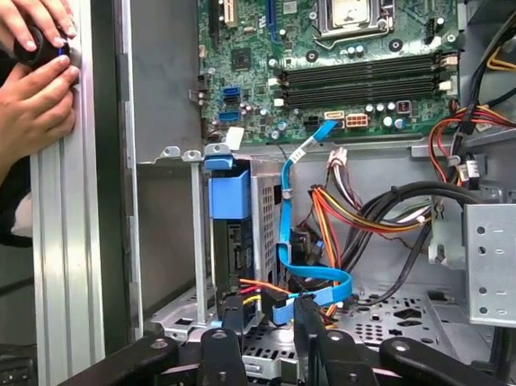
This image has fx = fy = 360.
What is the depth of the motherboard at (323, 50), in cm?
34.3
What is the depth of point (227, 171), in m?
0.235
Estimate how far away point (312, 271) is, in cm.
25.6
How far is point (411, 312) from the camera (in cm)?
29.7
